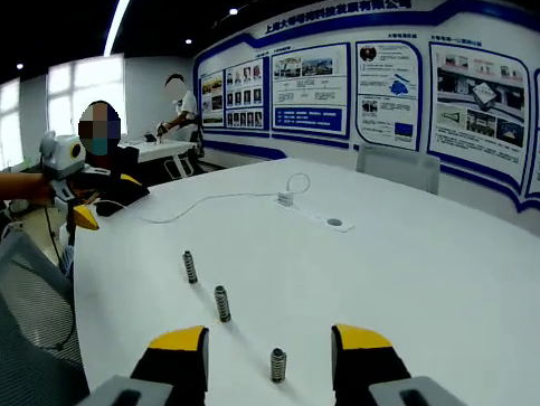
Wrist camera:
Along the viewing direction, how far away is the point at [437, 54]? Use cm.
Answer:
~133 centimetres.
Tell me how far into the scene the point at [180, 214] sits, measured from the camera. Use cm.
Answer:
~63 centimetres.
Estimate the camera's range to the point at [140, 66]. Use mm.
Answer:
~3594 millimetres.
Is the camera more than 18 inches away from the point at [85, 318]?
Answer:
No.
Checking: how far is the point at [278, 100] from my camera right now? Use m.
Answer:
~2.87 metres.
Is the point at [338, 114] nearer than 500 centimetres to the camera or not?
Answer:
Yes.
